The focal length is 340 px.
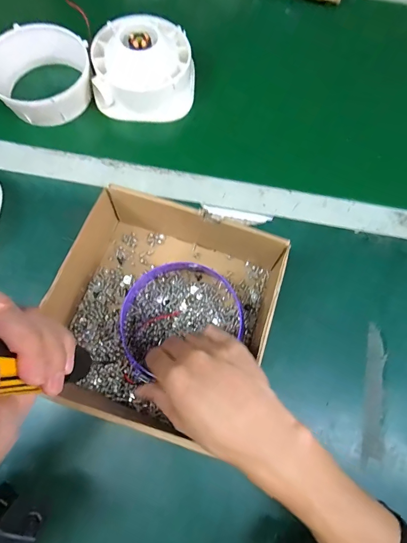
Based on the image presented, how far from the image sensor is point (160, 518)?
1.048 feet

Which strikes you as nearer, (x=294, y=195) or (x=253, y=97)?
(x=294, y=195)

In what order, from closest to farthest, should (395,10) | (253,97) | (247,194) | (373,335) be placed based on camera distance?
(373,335)
(247,194)
(395,10)
(253,97)

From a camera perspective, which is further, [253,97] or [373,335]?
[253,97]

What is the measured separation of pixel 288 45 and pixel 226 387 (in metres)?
0.624

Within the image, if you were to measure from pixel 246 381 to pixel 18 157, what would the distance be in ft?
1.296

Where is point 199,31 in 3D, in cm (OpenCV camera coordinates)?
(-0.7, -45.3, 63.4)

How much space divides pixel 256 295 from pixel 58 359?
0.761 feet

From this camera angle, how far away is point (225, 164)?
29.29 inches

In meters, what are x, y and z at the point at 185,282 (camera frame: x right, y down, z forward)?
(-0.020, 0.013, 0.381)

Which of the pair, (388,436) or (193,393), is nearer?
(193,393)

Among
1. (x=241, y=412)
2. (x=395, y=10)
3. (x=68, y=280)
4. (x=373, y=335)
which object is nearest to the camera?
(x=241, y=412)

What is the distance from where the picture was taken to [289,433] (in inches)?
9.57

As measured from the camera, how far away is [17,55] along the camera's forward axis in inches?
17.98

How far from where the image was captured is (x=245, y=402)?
9.68 inches

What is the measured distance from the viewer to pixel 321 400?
354 mm

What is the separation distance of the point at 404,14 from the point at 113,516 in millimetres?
789

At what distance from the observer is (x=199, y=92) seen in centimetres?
69.2

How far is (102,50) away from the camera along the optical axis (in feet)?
1.443

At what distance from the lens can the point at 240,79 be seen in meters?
0.660

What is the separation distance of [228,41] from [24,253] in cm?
53.9

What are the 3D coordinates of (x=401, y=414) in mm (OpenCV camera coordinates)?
(204, 147, 346)

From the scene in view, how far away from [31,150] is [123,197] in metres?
0.181
